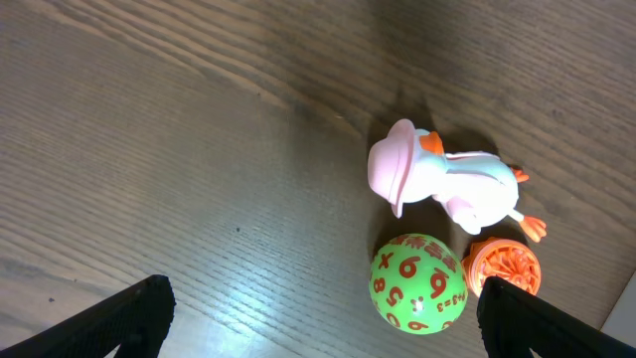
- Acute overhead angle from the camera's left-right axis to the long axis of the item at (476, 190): 21 degrees
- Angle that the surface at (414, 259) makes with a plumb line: 45 degrees
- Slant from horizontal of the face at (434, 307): 9 degrees
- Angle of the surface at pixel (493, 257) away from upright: 76 degrees
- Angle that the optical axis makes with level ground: 89 degrees
